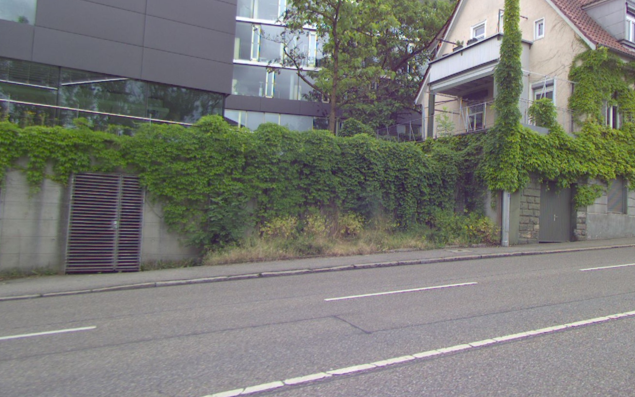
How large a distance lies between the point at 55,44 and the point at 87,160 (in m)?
6.24

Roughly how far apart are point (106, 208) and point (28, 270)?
6.28 feet

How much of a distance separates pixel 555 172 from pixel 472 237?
4.18 metres

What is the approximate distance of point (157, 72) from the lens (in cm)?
1663

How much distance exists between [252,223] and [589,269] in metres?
8.06

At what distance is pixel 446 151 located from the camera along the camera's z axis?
15.3m

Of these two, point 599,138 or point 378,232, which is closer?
point 378,232

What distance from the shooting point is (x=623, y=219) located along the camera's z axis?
1757 cm

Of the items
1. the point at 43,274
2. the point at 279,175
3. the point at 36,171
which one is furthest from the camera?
the point at 279,175

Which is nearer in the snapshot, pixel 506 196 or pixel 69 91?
pixel 506 196

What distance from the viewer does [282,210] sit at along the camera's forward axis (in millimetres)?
13017

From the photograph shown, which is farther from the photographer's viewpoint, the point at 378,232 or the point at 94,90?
the point at 94,90

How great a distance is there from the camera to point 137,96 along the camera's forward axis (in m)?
18.4

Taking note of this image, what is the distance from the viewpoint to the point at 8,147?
1068 cm

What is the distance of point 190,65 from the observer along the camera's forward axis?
17.1 m

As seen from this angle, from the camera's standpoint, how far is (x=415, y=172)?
14758 millimetres

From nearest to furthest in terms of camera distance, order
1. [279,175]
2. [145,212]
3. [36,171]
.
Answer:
[36,171], [145,212], [279,175]

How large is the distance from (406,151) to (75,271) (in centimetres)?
924

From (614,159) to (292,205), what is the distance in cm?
1291

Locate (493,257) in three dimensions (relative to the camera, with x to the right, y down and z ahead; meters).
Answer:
(4.49, 1.45, 11.78)

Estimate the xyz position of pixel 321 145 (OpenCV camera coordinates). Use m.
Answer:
(0.15, -1.42, 13.28)

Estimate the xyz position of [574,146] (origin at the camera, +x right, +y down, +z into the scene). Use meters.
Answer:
(9.18, -1.78, 16.05)

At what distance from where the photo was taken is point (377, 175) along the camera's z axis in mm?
14208
